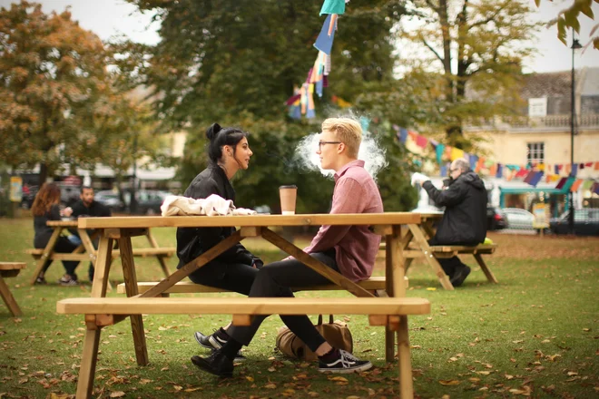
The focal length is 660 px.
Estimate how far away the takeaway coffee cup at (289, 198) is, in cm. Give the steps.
Edges: (287, 185), (287, 214)
Physical size: about 17.8 cm
Size in the image = 214 - 185 = 29 px
Distance = focal length * physical size / size in the image = 660 * 17.8 / 29 = 405.1 cm
